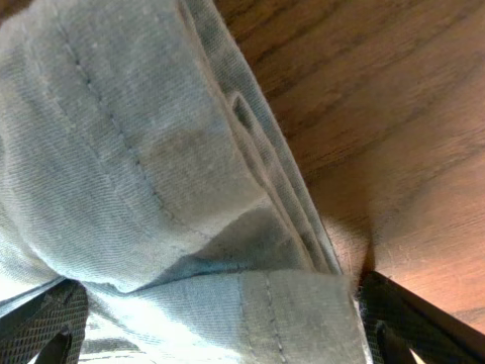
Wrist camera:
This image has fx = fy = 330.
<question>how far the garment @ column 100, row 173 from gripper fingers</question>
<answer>5.1 centimeters</answer>
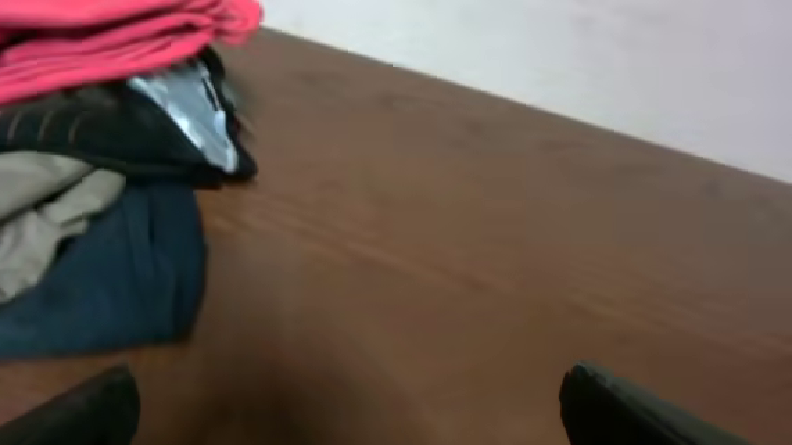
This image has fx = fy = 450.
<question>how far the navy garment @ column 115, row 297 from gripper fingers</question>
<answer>16.3 centimeters</answer>
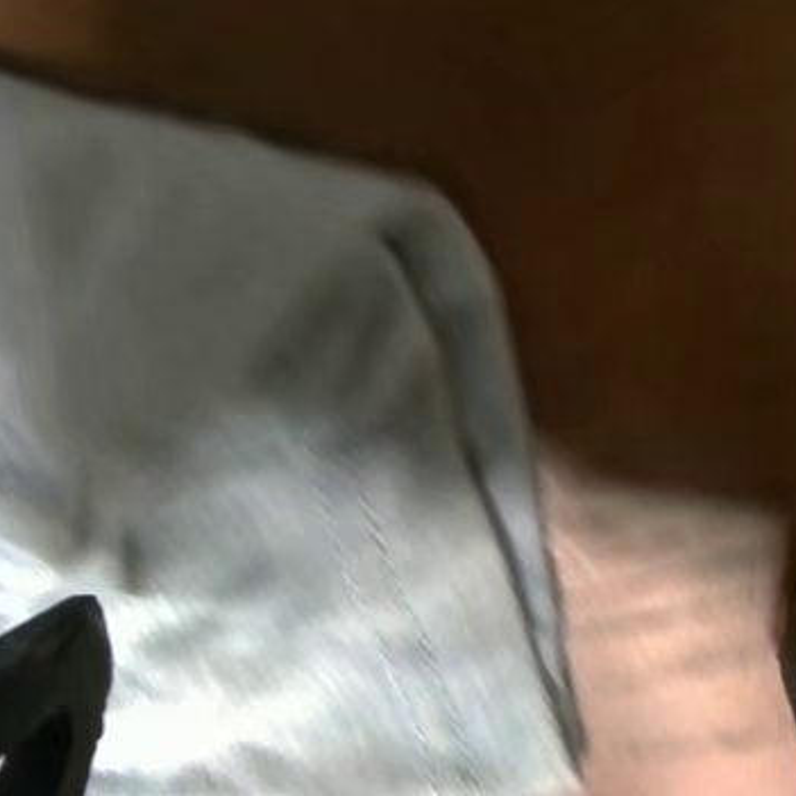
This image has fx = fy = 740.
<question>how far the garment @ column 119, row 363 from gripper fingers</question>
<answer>5.5 centimeters</answer>
